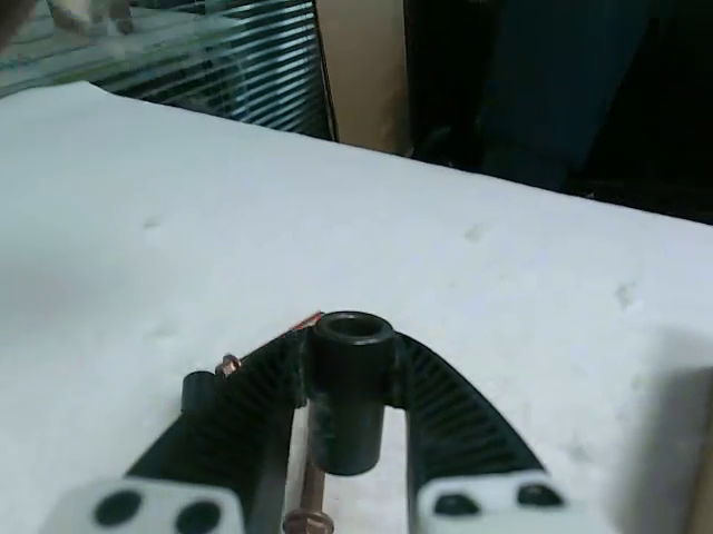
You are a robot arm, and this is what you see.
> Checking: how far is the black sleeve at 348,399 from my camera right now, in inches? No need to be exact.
The black sleeve at 348,399 sits about 5 in away.
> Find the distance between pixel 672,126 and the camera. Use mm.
394 mm, roughly.
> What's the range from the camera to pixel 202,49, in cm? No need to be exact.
It's 68 cm away.
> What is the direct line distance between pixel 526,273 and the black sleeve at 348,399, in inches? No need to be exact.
8 in
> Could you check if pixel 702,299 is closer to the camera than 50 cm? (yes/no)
Yes.
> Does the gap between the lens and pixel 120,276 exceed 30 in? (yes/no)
No.
